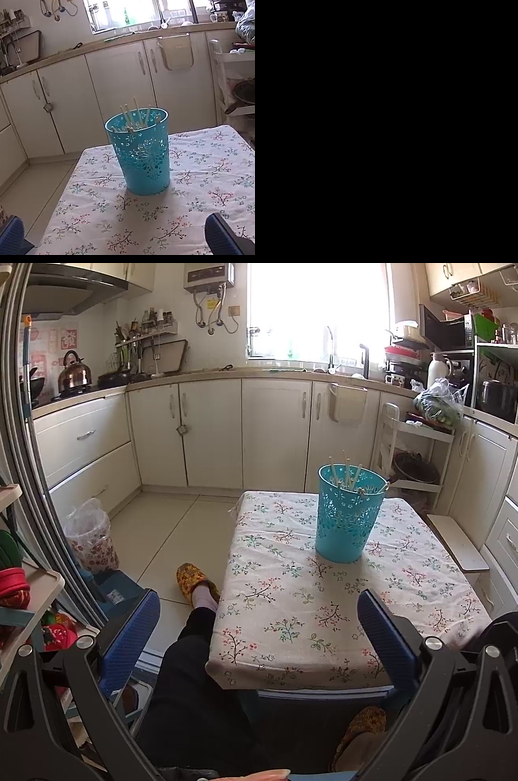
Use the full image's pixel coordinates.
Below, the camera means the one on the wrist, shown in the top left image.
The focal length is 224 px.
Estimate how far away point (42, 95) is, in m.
1.46
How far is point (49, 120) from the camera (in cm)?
154.8
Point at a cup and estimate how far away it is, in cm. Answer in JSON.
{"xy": [140, 155], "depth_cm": 42.0}
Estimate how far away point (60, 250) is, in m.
0.38
